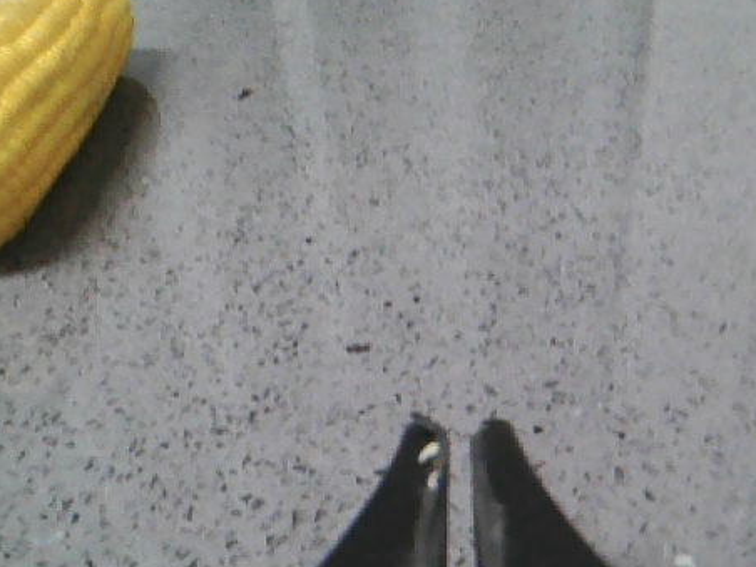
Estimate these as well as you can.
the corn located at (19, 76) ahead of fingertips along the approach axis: 13.8 cm
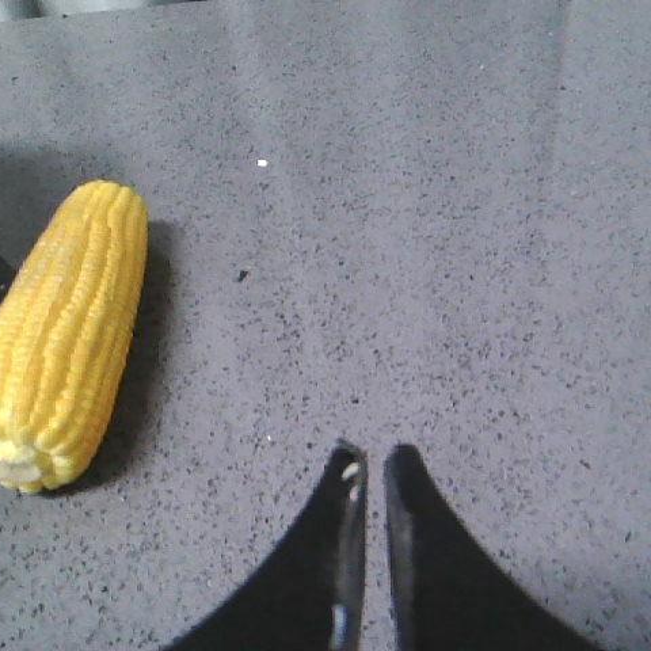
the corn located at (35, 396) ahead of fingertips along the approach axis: 9.9 cm
